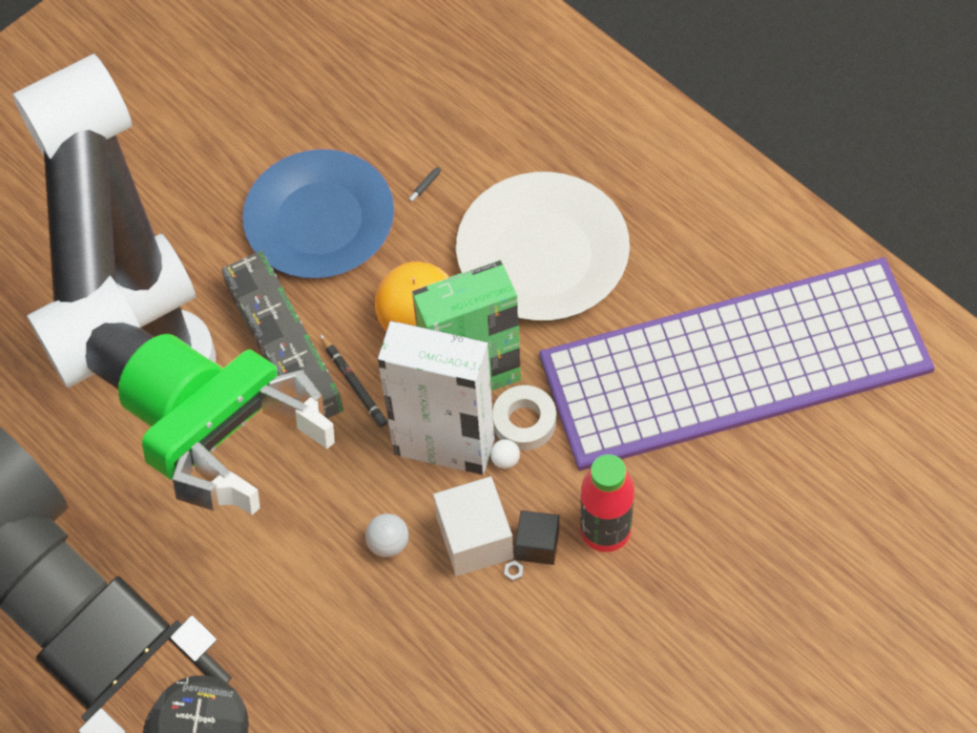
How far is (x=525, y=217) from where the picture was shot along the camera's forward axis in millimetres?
2029

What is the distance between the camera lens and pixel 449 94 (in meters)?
2.109

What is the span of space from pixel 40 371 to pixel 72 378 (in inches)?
15.09

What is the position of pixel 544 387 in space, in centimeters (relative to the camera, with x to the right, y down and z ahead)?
(5.4, 2.0, 194.2)

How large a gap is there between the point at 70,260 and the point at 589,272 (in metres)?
0.587

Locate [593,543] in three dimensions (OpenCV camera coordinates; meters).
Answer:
(0.097, 0.163, 1.849)

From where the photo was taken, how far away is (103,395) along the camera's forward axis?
1.954m

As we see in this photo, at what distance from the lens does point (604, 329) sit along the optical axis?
1.970 m

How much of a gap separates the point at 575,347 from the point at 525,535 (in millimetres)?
212

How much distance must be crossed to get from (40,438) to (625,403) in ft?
1.852

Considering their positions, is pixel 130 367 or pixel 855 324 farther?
pixel 855 324

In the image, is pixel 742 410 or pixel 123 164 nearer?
pixel 123 164

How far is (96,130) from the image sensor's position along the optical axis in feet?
5.305

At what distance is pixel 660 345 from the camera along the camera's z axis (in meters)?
1.940

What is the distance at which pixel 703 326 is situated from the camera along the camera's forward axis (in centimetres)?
195.2

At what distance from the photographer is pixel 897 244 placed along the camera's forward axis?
276.2 cm
